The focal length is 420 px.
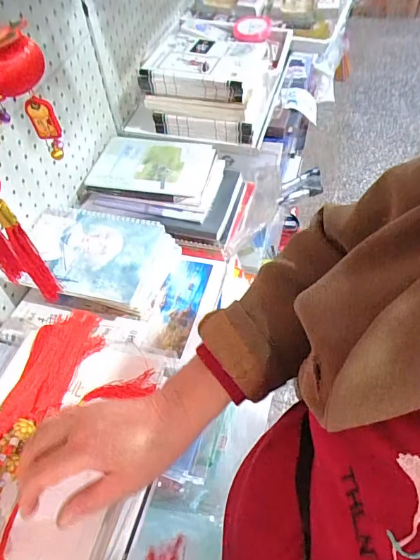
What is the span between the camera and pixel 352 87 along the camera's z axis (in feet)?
8.264

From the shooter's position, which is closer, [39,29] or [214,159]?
[39,29]

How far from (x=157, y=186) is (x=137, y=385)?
37.2 centimetres

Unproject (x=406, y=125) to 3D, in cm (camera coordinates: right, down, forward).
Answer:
(108.0, -85.1, 229.5)

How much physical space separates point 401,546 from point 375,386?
0.066 m

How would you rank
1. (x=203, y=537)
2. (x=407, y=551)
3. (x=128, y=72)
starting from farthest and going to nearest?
(x=128, y=72) → (x=203, y=537) → (x=407, y=551)

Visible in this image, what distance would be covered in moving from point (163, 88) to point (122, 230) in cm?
30.5

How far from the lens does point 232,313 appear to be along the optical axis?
37.1 cm

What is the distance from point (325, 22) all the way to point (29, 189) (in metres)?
0.845

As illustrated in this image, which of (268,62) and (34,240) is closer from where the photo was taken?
(34,240)

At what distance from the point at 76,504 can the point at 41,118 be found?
341 millimetres

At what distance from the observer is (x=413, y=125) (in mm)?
2289

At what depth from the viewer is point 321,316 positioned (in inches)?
9.40

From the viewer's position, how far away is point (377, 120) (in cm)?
228.4

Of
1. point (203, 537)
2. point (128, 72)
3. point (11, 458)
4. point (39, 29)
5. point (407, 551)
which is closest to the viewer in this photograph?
point (407, 551)

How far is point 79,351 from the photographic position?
50.5cm

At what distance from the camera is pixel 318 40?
978 millimetres

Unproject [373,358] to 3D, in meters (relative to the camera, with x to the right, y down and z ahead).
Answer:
(0.073, 0.035, 0.187)

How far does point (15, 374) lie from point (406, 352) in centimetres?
45.3

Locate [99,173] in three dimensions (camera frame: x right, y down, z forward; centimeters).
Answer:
(-19.8, -19.0, 74.8)

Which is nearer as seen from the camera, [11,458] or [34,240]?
[11,458]

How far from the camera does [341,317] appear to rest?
0.229 m

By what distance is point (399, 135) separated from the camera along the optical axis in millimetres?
2211
